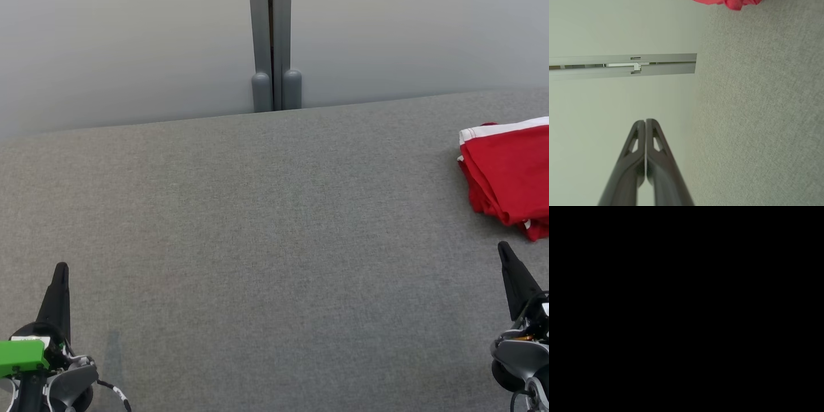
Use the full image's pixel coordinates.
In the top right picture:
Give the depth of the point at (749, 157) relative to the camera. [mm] Roughly 242 mm.
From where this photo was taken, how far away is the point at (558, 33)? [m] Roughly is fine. Roughly 0.59 m from the viewpoint.
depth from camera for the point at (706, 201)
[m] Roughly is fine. I'd estimate 0.37 m.
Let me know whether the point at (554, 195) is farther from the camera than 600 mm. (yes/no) Yes.
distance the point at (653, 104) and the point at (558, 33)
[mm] Best guess: 425 mm.
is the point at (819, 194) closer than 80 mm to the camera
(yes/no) No.
